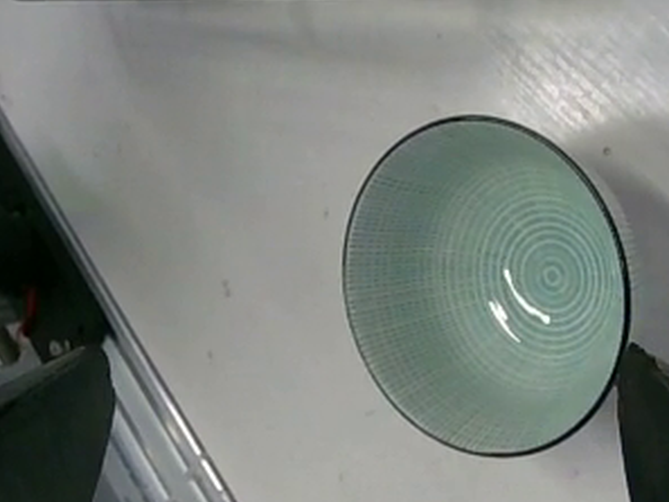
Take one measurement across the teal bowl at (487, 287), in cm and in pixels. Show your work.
Physical size: about 11.2 cm
Edge pixels: (486, 118), (486, 455)
Size in pixels = 455 - 118 = 337 px
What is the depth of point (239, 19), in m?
0.436
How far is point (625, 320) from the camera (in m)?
0.258
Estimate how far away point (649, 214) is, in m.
0.312
